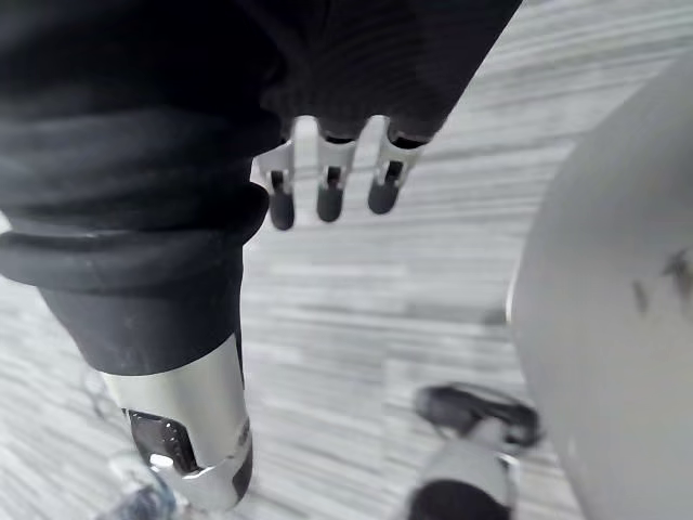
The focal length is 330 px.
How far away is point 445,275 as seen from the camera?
57.9 cm

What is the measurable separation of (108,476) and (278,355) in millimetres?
814

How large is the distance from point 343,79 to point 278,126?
0.059 ft

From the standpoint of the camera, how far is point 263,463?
0.774m

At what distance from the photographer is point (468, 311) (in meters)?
0.560

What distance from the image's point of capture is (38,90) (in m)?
0.049

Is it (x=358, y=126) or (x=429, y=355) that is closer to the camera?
(x=358, y=126)

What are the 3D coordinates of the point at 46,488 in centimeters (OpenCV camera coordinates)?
(-115.0, 85.3, 124.3)

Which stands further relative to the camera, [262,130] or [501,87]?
[501,87]

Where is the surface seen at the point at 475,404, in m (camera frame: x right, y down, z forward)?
(0.233, 0.227, 0.554)

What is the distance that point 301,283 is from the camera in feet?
2.370

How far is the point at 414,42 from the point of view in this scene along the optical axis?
0.064 m

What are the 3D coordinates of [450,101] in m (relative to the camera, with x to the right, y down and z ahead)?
(0.034, -0.051, 0.099)

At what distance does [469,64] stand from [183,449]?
10.9 cm

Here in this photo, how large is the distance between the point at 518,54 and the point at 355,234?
0.403m

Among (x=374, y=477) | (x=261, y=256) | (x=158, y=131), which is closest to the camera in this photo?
(x=158, y=131)

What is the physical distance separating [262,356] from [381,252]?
1.253 feet

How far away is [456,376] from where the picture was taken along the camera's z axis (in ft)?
1.868

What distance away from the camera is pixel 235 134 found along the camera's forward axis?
0.161ft

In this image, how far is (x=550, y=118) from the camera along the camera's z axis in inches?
20.06

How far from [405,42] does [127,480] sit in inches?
52.29

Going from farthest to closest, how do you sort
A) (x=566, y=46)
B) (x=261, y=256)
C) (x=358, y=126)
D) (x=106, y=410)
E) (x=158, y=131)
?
(x=106, y=410), (x=261, y=256), (x=566, y=46), (x=358, y=126), (x=158, y=131)
